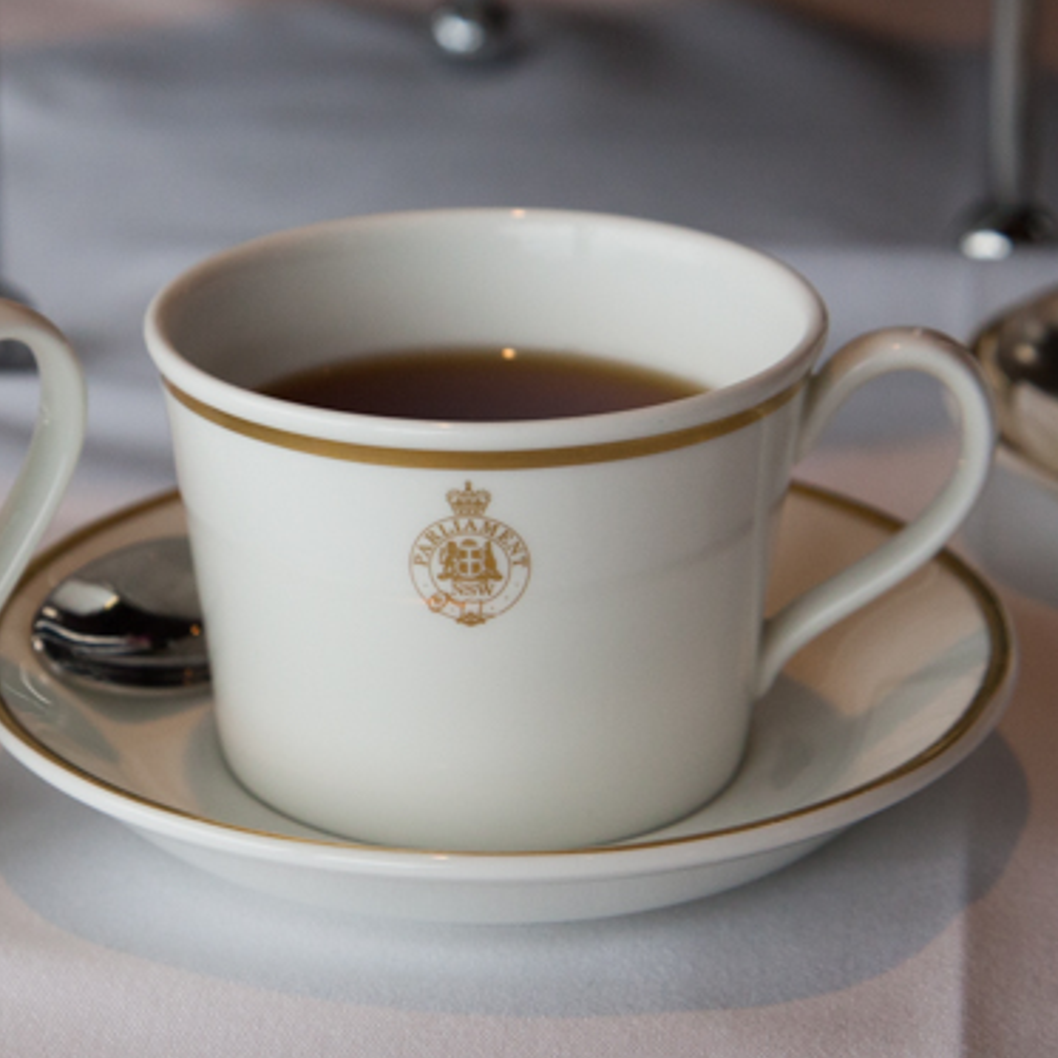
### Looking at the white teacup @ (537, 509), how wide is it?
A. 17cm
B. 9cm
B

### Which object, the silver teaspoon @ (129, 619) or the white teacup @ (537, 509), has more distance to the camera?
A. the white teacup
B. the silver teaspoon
B

